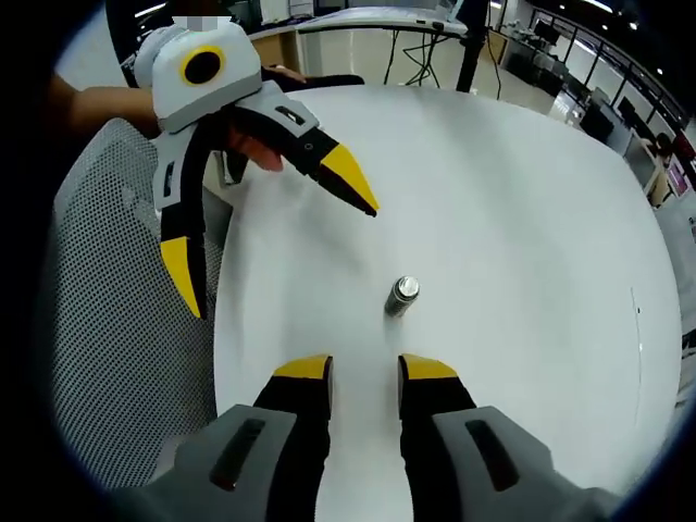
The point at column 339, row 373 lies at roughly 0.152 m from the camera.
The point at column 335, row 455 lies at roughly 0.123 m from the camera.
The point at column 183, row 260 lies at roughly 0.104 m from the camera.
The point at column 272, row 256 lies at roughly 0.197 m from the camera.
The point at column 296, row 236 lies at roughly 0.205 m from the camera.
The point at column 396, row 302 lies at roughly 0.131 m from the camera.
